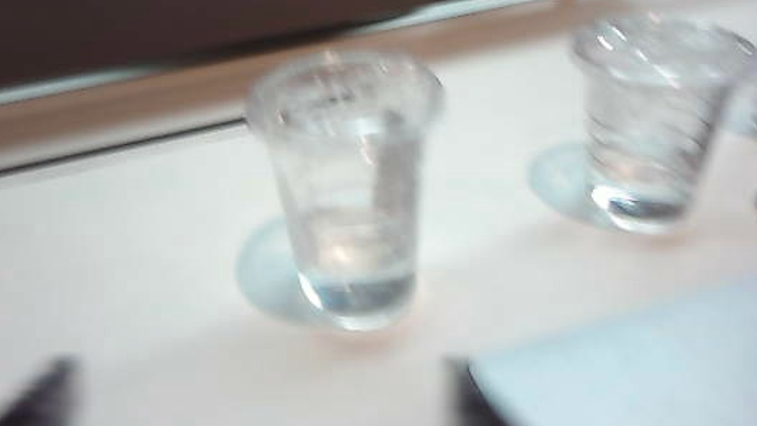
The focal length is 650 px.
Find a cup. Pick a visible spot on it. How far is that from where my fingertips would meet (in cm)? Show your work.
Where the fingertips would meet: pixel (258, 382), depth ≈ 9.5 cm
Cup: pixel (345, 185), depth ≈ 29.9 cm
Forward = object depth - fingertip depth = 29.9 - 9.5 = 20.4 cm
Right of the fingertips ≈ 2.0 cm
Down from the fingertips ≈ -0.9 cm
Straight-line distance = sqrt(forward^2 + right^2 + down^2) = sqrt(20.4^2 + 2.0^2 + (-0.9)^2) = 20.5 cm
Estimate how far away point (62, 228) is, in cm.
44.4
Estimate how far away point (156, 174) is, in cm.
49.4
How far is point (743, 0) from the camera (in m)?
0.706
